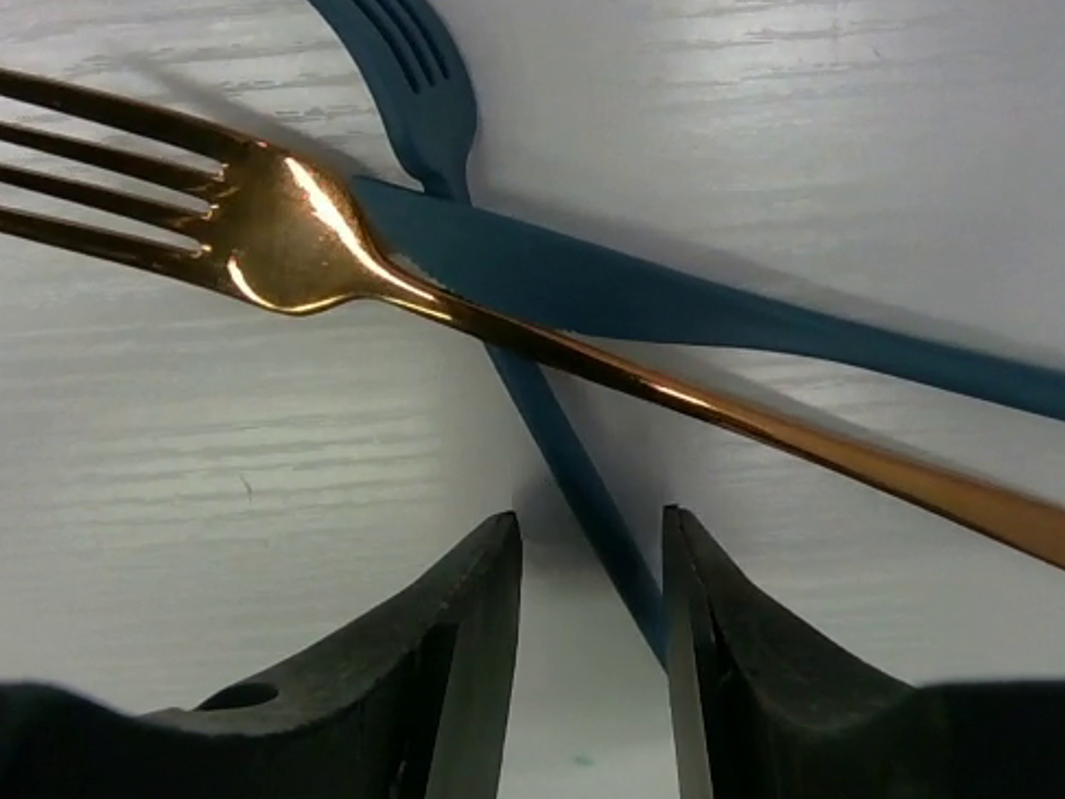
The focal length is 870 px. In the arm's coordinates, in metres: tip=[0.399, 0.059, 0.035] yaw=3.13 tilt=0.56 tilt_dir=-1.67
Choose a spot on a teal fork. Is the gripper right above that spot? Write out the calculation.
Teal fork: pixel (410, 60)
Spot straight below the gripper: (590, 514)
Gap right in the picture: about -0.024 m
Gap up in the picture: about 0.075 m
Picture right, in the arm's axes = (cos(yaw), sin(yaw)) = (cos(3.13), sin(3.13)) = (-1.000, 0.012)
Picture up, in the arm's axes = (-sin(yaw), cos(yaw)) = (-0.012, -1.000)
Move = gap right * picture right + gap up * picture up = -0.024 * (-1.000, 0.012) + 0.075 * (-0.012, -1.000) = (0.023, -0.075) m
New position = tip + move = (0.399, 0.059) + (0.023, -0.075) = (0.422, -0.016) m
Distance to move = sqrt(0.023^2 + (-0.075)^2) = 0.078 m
Lined up (within 0.02 m)? 0.078 >= 0.02, so no
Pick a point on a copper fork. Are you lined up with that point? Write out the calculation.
Copper fork: pixel (289, 246)
Spot straight below the gripper: (590, 514)
Gap right in the picture: about -0.045 m
Gap up in the picture: about 0.048 m
Picture right, in the arm's axes = (cos(yaw), sin(yaw)) = (cos(3.13), sin(3.13)) = (-1.000, 0.012)
Picture up, in the arm's axes = (-sin(yaw), cos(yaw)) = (-0.012, -1.000)
Move = gap right * picture right + gap up * picture up = -0.045 * (-1.000, 0.012) + 0.048 * (-0.012, -1.000) = (0.044, -0.049) m
New position = tip + move = (0.399, 0.059) + (0.044, -0.049) = (0.443, 0.010) m
Distance to move = sqrt(0.044^2 + (-0.049)^2) = 0.066 m
Lined up (within 0.02 m)? 0.066 >= 0.02, so no
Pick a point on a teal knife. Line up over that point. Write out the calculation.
Teal knife: pixel (792, 331)
Spot straight below the gripper: (590, 514)
Gap right in the picture: about 0.034 m
Gap up in the picture: about 0.033 m
Picture right, in the arm's axes = (cos(yaw), sin(yaw)) = (cos(3.13), sin(3.13)) = (-1.000, 0.012)
Picture up, in the arm's axes = (-sin(yaw), cos(yaw)) = (-0.012, -1.000)
Move = gap right * picture right + gap up * picture up = 0.034 * (-1.000, 0.012) + 0.033 * (-0.012, -1.000) = (-0.034, -0.033) m
New position = tip + move = (0.399, 0.059) + (-0.034, -0.033) = (0.365, 0.026) m
Distance to move = sqrt((-0.034)^2 + (-0.033)^2) = 0.047 m
Lined up already (within 0.02 m)? 0.047 >= 0.02, so no
